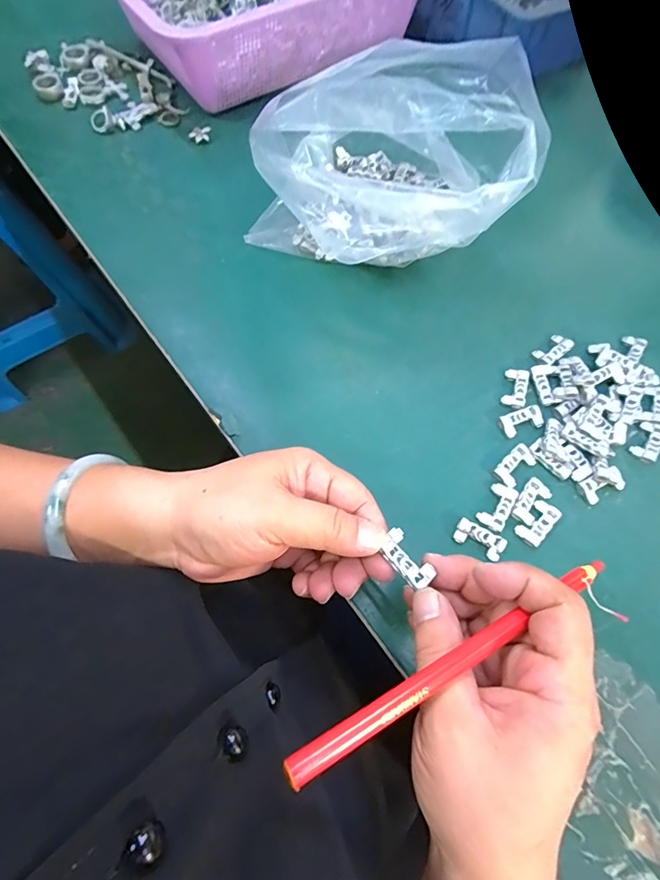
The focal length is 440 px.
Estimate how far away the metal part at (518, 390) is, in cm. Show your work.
Endpoints: (520, 369), (514, 409)
Actual size ≈ 2.9 cm
Size in the image = √((520 - 514)² + (409 - 369)²) = 40 px
Depth = focal length · actual size / size in the image = 440 · 2.9 / 40 = 31.9 cm
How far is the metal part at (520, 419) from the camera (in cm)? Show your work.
Endpoints: (500, 429), (542, 413)
Actual size ≈ 3.1 cm
Size in the image = √((542 - 500)² + (429 - 413)²) = 45 px
Depth = focal length · actual size / size in the image = 440 · 3.1 / 45 = 30.3 cm
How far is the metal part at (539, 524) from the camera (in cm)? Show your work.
Endpoints: (553, 505), (523, 541)
Actual size ≈ 3.0 cm
Size in the image = √((553 - 523)² + (541 - 505)²) = 47 px
Depth = focal length · actual size / size in the image = 440 · 3.0 / 47 = 28.1 cm
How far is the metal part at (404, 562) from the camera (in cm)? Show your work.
Endpoints: (387, 534), (430, 584)
Actual size ≈ 3.2 cm
Size in the image = √((430 - 387)² + (584 - 534)²) = 66 px
Depth = focal length · actual size / size in the image = 440 · 3.2 / 66 = 21.3 cm
